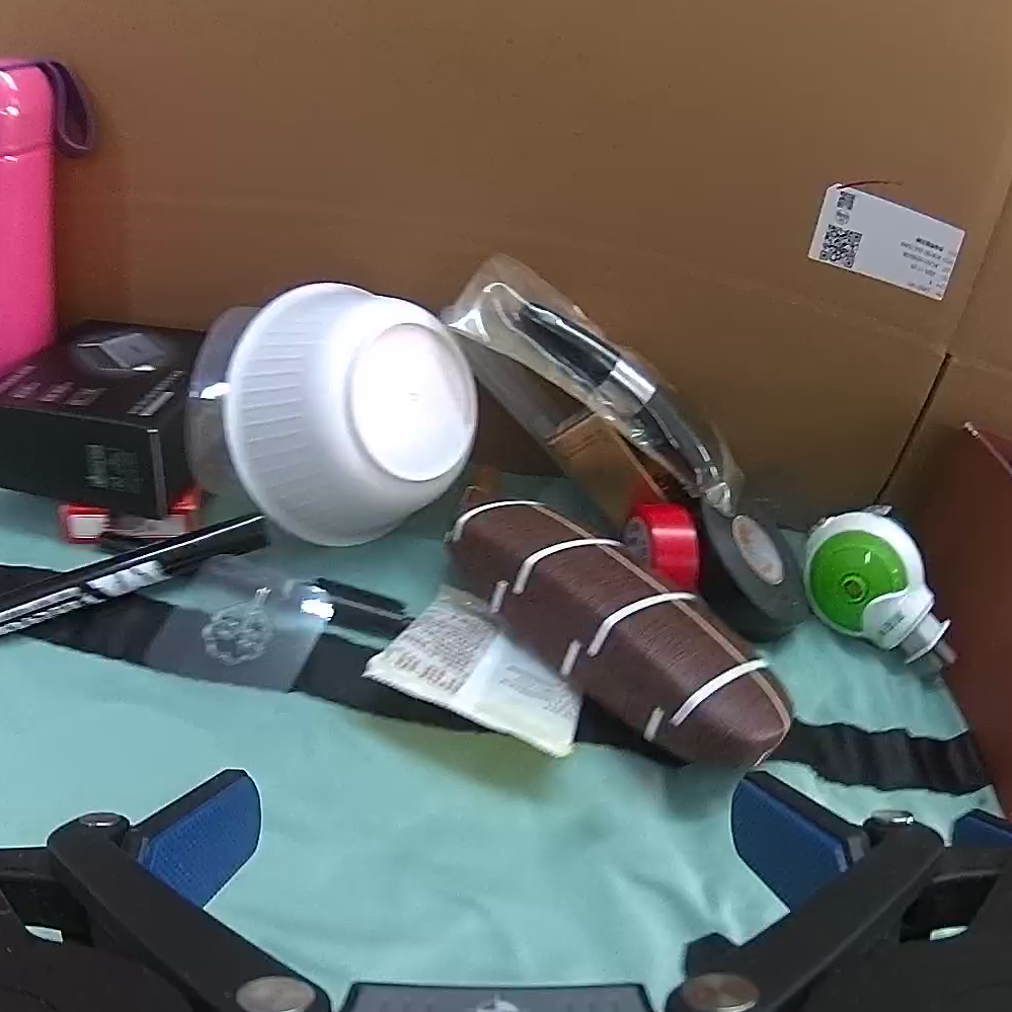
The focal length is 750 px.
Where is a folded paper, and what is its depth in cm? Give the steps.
Location: (487, 678)
Opposite edges: (403, 631), (580, 706)
Apparent size = sqrt((580 - 403)**2 + (706 - 631)**2) = 192 px
Physical size ~ 6.8 cm
Depth = focal length * physical size / apparent size = 750 * 6.8 / 192 = 26.6 cm
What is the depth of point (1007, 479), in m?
0.29
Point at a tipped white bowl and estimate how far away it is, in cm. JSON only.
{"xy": [354, 414], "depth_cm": 26.1}
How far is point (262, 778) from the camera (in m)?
0.22
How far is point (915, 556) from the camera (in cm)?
31.3
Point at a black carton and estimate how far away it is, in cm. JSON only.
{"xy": [90, 425], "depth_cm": 25.3}
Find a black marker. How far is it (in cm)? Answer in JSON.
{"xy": [90, 581], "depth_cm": 24.6}
